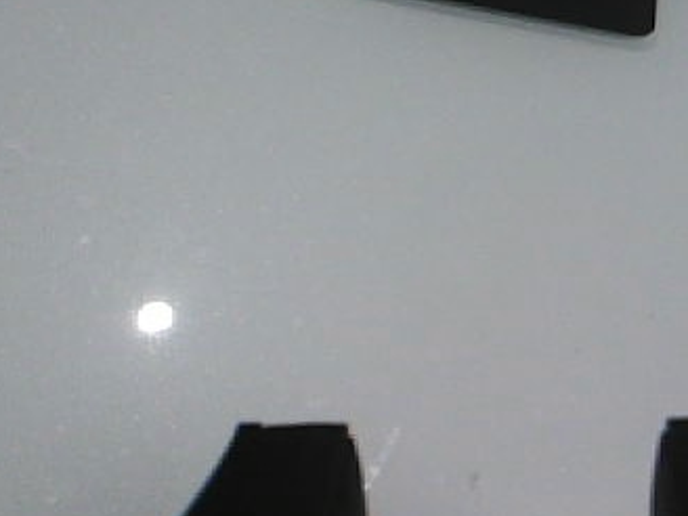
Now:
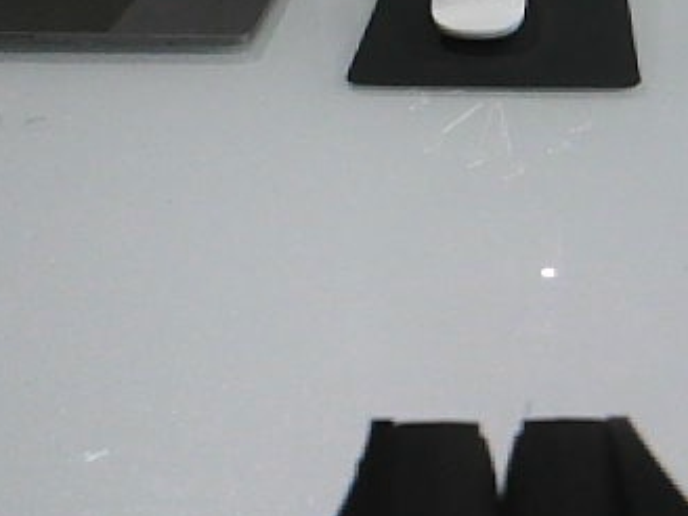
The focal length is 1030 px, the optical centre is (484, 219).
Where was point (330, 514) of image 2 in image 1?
out of view
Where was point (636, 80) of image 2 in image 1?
[650, 27]
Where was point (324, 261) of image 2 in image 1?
[302, 246]
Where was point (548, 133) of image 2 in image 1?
[549, 89]
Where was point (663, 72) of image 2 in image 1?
[681, 17]
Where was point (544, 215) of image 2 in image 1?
[529, 212]
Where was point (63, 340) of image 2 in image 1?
[36, 320]
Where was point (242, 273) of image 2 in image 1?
[218, 251]
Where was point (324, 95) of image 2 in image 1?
out of view
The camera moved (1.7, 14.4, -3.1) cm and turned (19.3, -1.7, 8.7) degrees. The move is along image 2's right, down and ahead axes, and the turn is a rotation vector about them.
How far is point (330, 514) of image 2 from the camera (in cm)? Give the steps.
Match in image 1: out of view, so can't triangulate
Estimated depth ≈ 31.5 cm
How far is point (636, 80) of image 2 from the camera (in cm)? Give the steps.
Match in image 1: (650, 27)
Lens distortion: small
With the camera's turn undone = (650, 27) rotated by (-19.3, 1.7, -8.7) degrees = (676, 351)
Parallax in y = 351 − 80 = 271 px
Pixels from centre = 351 − 219 = 132 px
Depth = (focal length × move down − pixels from centre × move ahead) ÷ parallax = (1030 × 14.4 − 132 × (-3.1)) ÷ 271 = (14832 − (-409.2)) ÷ 271 = 15241.2 ÷ 271 = 56.2 cm
